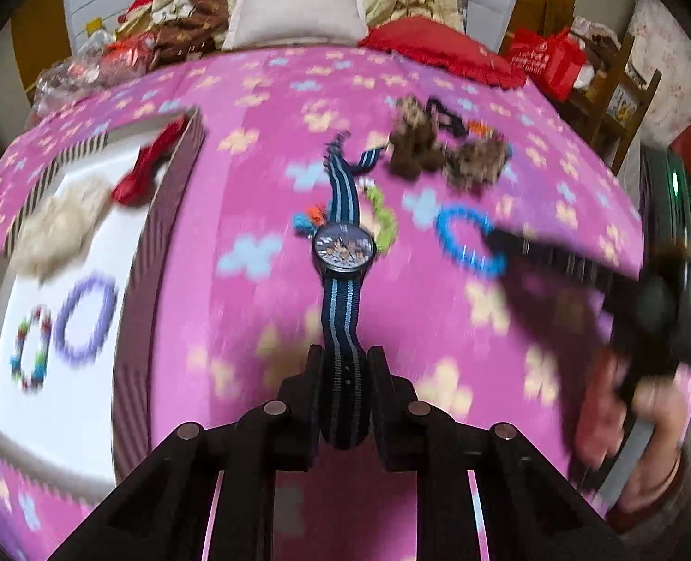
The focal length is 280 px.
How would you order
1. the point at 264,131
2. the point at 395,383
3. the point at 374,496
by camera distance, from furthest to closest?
the point at 264,131 → the point at 374,496 → the point at 395,383

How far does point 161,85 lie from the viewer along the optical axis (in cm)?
34.8

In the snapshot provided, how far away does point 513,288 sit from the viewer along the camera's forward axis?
0.193m

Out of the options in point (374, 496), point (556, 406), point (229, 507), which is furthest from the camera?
point (556, 406)

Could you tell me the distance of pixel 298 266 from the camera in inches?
7.17

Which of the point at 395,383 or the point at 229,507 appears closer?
the point at 229,507

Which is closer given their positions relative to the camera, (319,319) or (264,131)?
(319,319)

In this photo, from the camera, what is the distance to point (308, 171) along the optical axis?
0.230 meters

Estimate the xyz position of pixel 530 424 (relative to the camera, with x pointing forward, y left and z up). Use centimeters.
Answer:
(14.1, -12.3, -9.4)

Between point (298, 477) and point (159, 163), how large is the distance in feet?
0.936

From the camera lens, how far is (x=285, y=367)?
0.149 m

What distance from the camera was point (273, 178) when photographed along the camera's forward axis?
0.731 feet

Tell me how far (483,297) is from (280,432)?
0.168m

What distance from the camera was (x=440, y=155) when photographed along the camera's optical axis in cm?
23.0

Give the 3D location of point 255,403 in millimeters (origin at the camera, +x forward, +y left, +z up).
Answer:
(137, 48, -66)

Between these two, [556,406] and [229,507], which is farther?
[556,406]

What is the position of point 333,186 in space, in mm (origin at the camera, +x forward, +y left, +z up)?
(216, 9, 74)

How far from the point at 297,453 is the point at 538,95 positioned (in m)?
0.848

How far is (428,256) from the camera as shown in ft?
0.647

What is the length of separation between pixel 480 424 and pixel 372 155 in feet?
0.744

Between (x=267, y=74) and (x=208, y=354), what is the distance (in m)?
0.431

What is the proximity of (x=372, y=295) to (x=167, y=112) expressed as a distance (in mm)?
277

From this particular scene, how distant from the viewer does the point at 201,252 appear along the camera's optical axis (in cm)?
18.0
